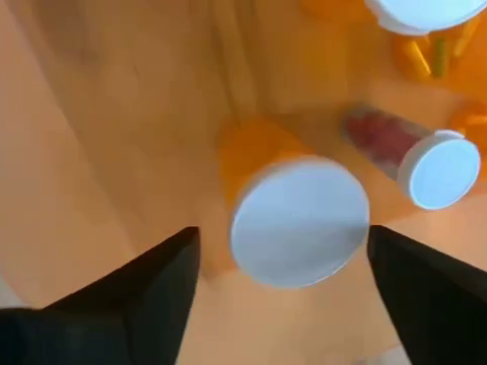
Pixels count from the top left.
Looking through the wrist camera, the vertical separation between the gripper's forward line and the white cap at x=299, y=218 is 13 mm up.
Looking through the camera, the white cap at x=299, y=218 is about 93 mm away.
